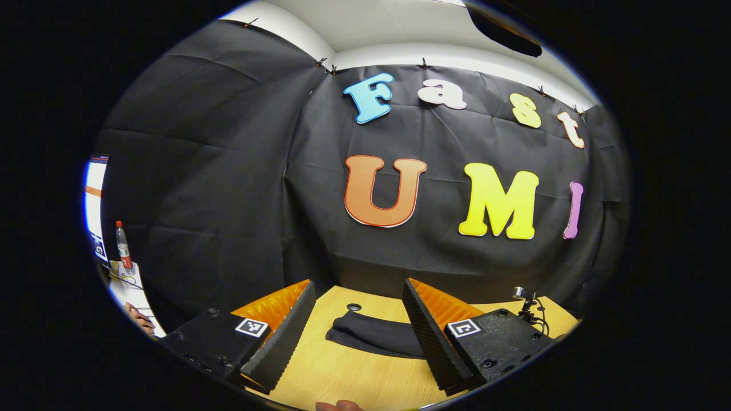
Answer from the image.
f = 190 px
Say whether the jeans located at (371, 334) sits closer to the lens than the spot at pixel (495, 199) does. Reply YES or NO.

YES.

Which would the camera see as farther away: the spot at pixel (277, 285) or the spot at pixel (472, 149)?

The spot at pixel (277, 285).

In three-dimensional space, how far apart are the jeans located at (371, 334) and the spot at pixel (277, 285) in mm? A rough figure will do.

508mm.

How far does the camera sit from the spot at pixel (411, 251) in mm? A rough figure will do.

596mm.

I'd like to know the distance between the spot at pixel (411, 251) and the spot at pixel (250, 297). Use mm. A rough figure will do.

712mm.

Range to the spot at pixel (255, 235) in mm? A rough figure will do.

647mm.

Taking 700mm as the threshold, is the spot at pixel (432, 244) beyond it from the camera? Reply YES or NO.

NO.

Tell me the distance between the camera and the spot at pixel (250, 297). Use mm. A rough figure will do.

599mm.

